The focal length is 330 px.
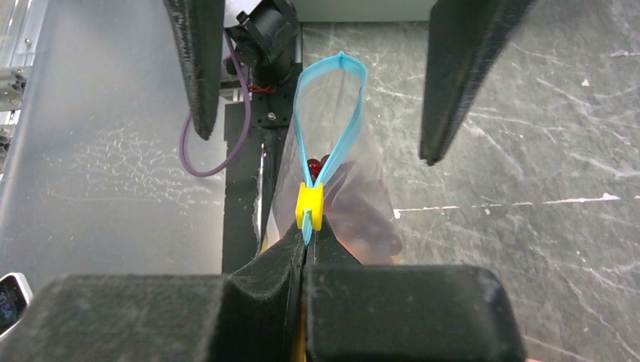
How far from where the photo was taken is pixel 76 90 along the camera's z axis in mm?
576

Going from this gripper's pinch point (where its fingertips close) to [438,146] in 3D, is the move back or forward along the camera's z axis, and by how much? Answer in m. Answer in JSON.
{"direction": "back", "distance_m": 0.020}

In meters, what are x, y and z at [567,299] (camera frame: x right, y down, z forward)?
(0.307, 0.152, 0.411)

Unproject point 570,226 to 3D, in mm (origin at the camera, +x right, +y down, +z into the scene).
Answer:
(328, 63, 436)

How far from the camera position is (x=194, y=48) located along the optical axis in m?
0.105

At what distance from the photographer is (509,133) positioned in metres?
0.481

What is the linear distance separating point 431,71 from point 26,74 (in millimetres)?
765

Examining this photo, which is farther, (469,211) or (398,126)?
(398,126)

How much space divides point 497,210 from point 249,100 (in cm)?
39.3

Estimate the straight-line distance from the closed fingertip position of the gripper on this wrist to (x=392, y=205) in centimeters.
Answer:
33.1

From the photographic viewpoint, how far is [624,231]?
42.7 centimetres

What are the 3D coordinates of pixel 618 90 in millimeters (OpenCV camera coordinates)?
(438, -134, 484)

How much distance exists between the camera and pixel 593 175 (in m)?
0.452

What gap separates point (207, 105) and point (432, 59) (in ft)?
0.310

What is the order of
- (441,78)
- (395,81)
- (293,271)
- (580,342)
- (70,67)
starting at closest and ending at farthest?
(293,271) → (441,78) → (580,342) → (395,81) → (70,67)

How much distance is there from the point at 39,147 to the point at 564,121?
33.11 inches

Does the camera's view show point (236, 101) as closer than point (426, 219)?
No

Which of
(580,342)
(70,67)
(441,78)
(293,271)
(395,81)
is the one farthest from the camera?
(70,67)

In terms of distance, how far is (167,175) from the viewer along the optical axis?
1.669 feet

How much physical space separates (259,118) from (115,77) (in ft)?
0.943

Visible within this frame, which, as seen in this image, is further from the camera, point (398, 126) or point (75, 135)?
point (75, 135)

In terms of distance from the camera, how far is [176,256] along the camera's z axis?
47.0 centimetres

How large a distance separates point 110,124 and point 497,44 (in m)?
0.610

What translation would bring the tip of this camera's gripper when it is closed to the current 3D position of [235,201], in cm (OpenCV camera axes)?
(-12.8, 1.4, 33.5)

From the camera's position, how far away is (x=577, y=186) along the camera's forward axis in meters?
0.450

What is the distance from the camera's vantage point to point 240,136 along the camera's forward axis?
1.641 feet

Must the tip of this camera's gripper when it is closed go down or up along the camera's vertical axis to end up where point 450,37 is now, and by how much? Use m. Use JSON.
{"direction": "up", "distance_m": 0.074}
